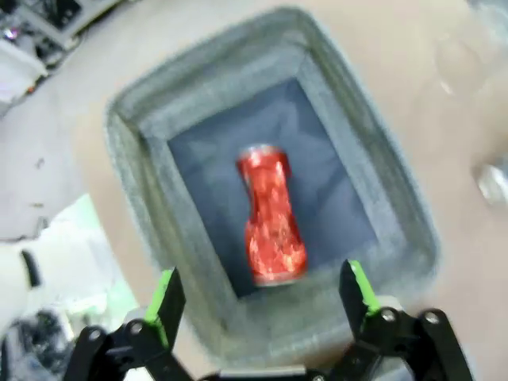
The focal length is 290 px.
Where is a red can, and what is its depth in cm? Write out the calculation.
Position in the image: (275, 249)
Edges: (256, 147), (282, 283)
Apparent size = √((282 − 256)² + (283 − 147)²) = 138 px
Real size ≈ 12.3 cm
Distance = focal length × real size ÷ apparent size = 290 × 12.3 ÷ 138 = 25.8 cm
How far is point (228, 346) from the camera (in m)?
0.25
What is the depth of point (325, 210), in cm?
28.7
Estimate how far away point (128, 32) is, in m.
1.36
